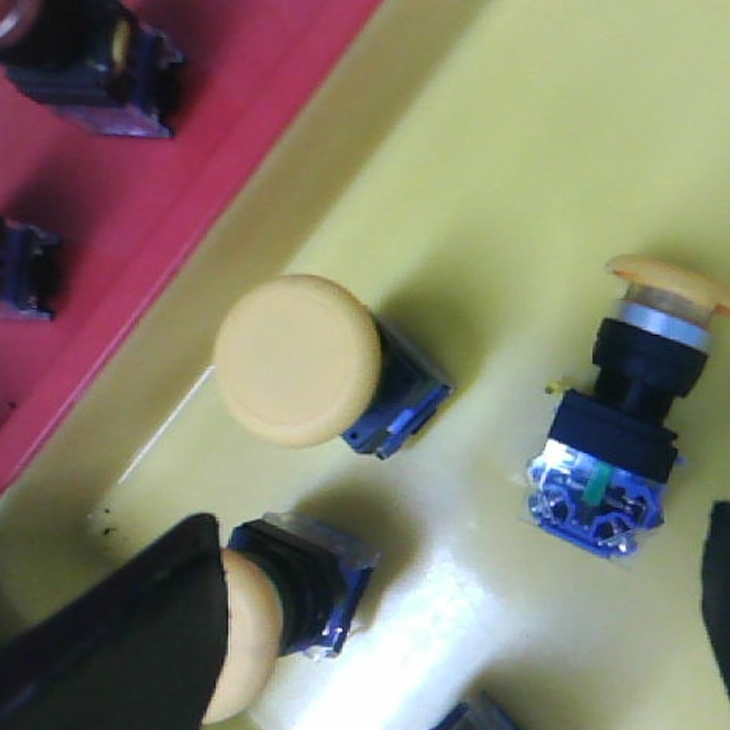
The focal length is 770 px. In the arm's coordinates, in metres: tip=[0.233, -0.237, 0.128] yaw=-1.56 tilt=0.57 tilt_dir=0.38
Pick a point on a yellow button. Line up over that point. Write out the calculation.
Yellow button: at (297, 344)
Spot straight below the gripper: (554, 534)
Error right in the picture ≈ -0.047 m
Error up in the picture ≈ 0.044 m
Picture right, in the arm's axes = (cos(yaw), sin(yaw)) = (cos(-1.56), sin(-1.56)) = (0.011, -1.000)
Picture up, in the arm's axes = (-sin(yaw), cos(yaw)) = (1.000, 0.011)
Move = error right * picture right + error up * picture up = -0.047 * (0.011, -1.000) + 0.044 * (1.000, 0.011) = (0.043, 0.047) m
Goal = tip + move = (0.233, -0.237) + (0.043, 0.047) = (0.276, -0.190) m
Distance to move = sqrt(0.043^2 + 0.047^2) = 0.064 m
Lined up already (within 0.02 m)? 0.064 >= 0.02, so no
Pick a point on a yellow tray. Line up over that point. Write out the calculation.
Yellow tray: at (488, 149)
Spot straight below the gripper: (554, 534)
Error right in the picture ≈ -0.019 m
Error up in the picture ≈ 0.117 m
Picture right, in the arm's axes = (cos(yaw), sin(yaw)) = (cos(-1.56), sin(-1.56)) = (0.011, -1.000)
Picture up, in the arm's axes = (-sin(yaw), cos(yaw)) = (1.000, 0.011)
Move = error right * picture right + error up * picture up = -0.019 * (0.011, -1.000) + 0.117 * (1.000, 0.011) = (0.117, 0.020) m
Goal = tip + move = (0.233, -0.237) + (0.117, 0.020) = (0.350, -0.217) m
Distance to move = sqrt(0.117^2 + 0.020^2) = 0.119 m
Lined up already (within 0.02 m)? 0.119 >= 0.02, so no
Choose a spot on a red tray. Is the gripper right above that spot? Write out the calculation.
Red tray: at (130, 203)
Spot straight below the gripper: (554, 534)
Error right in the picture ≈ -0.142 m
Error up in the picture ≈ 0.111 m
Picture right, in the arm's axes = (cos(yaw), sin(yaw)) = (cos(-1.56), sin(-1.56)) = (0.011, -1.000)
Picture up, in the arm's axes = (-sin(yaw), cos(yaw)) = (1.000, 0.011)
Move = error right * picture right + error up * picture up = -0.142 * (0.011, -1.000) + 0.111 * (1.000, 0.011) = (0.109, 0.143) m
Goal = tip + move = (0.233, -0.237) + (0.109, 0.143) = (0.342, -0.094) m
Distance to move = sqrt(0.109^2 + 0.143^2) = 0.180 m
Lined up (within 0.02 m)? 0.180 >= 0.02, so no
